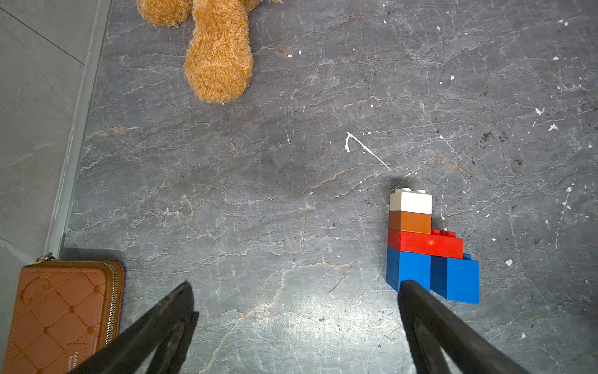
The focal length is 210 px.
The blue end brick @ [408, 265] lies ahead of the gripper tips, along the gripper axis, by 9.0 cm.
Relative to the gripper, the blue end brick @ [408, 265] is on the right.
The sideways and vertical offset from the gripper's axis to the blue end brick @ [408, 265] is 11.1 cm right and 8.1 cm down.
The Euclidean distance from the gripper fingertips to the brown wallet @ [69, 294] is 28.0 cm.
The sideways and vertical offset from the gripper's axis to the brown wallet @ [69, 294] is 24.2 cm left and 11.3 cm down.
